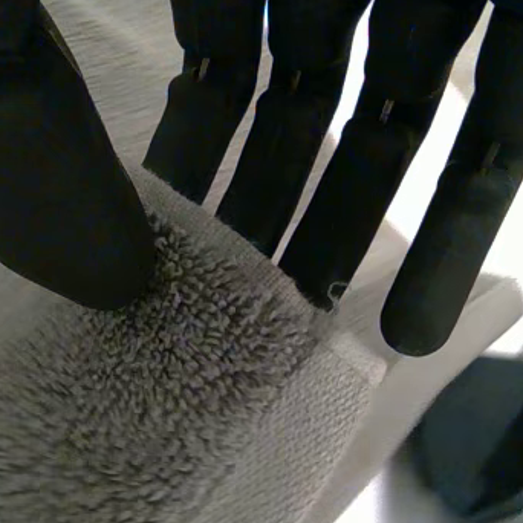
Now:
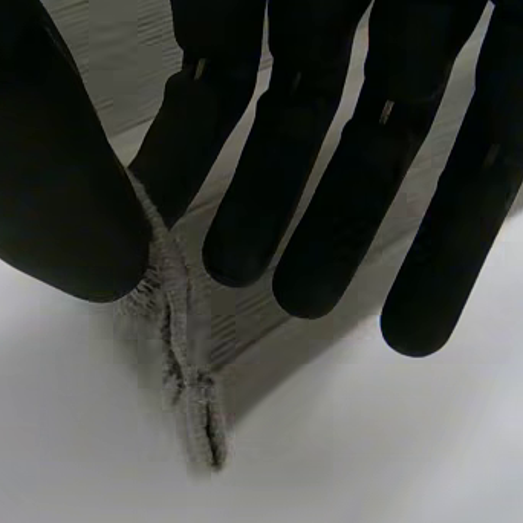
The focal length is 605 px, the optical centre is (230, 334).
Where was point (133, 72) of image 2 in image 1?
out of view
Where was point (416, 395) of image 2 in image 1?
out of view
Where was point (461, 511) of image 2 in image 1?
out of view
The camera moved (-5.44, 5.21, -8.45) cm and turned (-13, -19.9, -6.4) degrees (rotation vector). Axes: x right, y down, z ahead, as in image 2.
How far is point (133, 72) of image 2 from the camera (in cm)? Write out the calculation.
In image 1: out of view, so can't triangulate
Depth ≈ 21.4 cm
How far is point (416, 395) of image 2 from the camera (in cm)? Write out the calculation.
In image 1: out of view, so can't triangulate
Depth ≈ 22.7 cm
